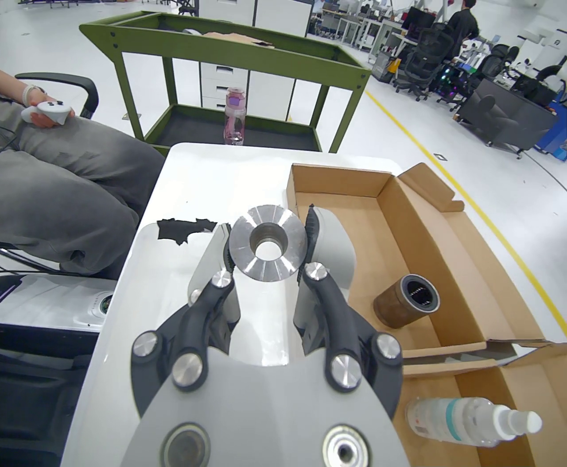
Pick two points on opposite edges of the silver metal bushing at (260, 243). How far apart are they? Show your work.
Real size ≈ 4.0 cm
Endpoints: (229, 243), (306, 243)
Size in pixels = 306 - 229 = 77 px
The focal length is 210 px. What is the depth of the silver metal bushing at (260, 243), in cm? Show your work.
Depth = focal length * real size / size in pixels = 210 * 4.0 / 77 = 10.9 cm
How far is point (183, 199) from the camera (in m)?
0.405
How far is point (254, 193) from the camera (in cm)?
44.0
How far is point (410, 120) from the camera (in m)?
2.655
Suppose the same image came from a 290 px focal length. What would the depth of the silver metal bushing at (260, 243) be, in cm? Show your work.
Depth = focal length * real size / size in pixels = 290 * 4.0 / 77 = 15.1 cm
